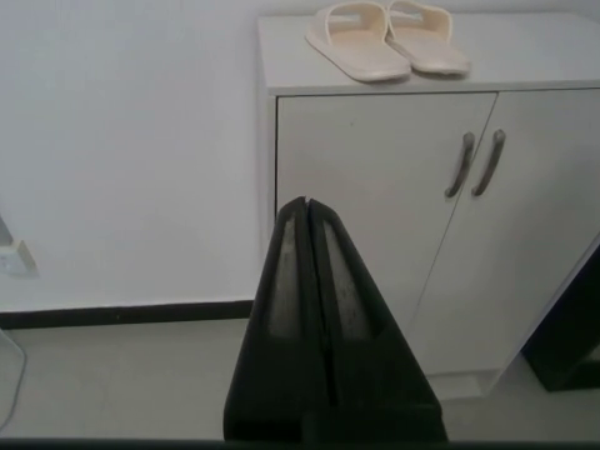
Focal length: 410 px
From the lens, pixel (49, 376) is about 84 cm away.
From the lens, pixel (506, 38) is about 54 cm away.
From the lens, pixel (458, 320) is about 69 cm away.
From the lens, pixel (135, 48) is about 58 cm away.
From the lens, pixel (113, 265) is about 84 cm away.
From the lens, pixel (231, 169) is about 73 cm away.
